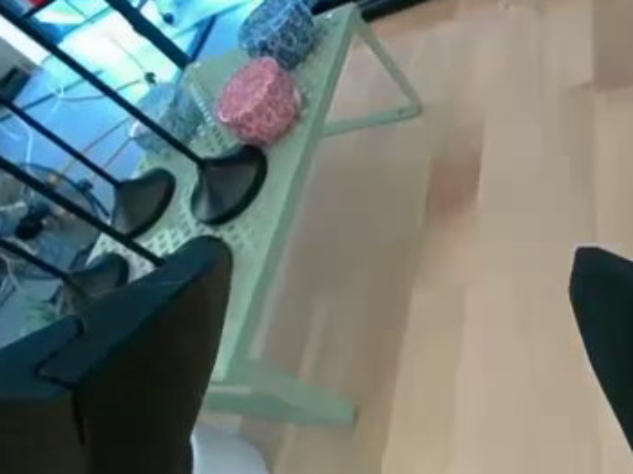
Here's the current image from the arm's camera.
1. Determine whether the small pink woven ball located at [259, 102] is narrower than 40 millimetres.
No
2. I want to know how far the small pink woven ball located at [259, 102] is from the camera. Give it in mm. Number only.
413
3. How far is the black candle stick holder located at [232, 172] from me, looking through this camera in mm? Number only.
424
